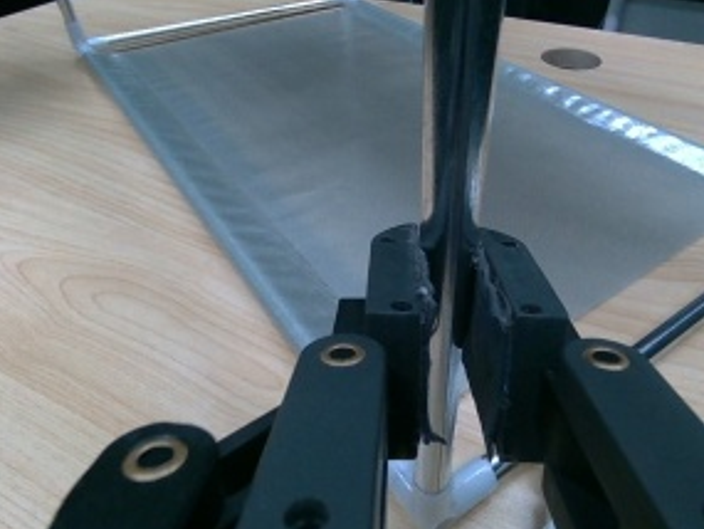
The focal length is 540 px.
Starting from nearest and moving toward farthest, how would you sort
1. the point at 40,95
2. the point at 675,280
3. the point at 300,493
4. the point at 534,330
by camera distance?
the point at 300,493, the point at 534,330, the point at 675,280, the point at 40,95

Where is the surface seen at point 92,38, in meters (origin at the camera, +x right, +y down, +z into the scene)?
(-0.232, -0.204, 0.499)

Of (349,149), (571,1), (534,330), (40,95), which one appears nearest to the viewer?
(534,330)

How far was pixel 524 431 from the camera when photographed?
79 millimetres

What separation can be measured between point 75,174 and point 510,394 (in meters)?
0.322

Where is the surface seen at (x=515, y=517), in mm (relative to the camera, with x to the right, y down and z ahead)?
(50, 78, 162)

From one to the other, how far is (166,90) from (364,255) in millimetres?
251

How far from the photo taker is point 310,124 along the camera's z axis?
363mm

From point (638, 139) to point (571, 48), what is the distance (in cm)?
16.9

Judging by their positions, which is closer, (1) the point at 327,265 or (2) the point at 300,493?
(2) the point at 300,493

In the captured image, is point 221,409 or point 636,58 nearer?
point 221,409

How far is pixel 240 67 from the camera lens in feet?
1.462

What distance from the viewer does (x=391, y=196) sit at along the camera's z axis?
0.294 meters

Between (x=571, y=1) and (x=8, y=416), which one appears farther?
(x=571, y=1)

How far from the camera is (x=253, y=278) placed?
0.824 feet

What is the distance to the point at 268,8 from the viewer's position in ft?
1.830

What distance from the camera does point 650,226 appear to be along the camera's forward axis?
0.858ft

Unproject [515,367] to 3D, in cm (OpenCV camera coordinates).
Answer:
(2.4, 1.5, 7.6)

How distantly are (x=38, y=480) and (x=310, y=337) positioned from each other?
101mm

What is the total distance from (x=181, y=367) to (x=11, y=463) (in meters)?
0.060

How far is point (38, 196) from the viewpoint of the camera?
12.37 inches

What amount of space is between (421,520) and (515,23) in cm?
48.9

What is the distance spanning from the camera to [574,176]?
0.299 m
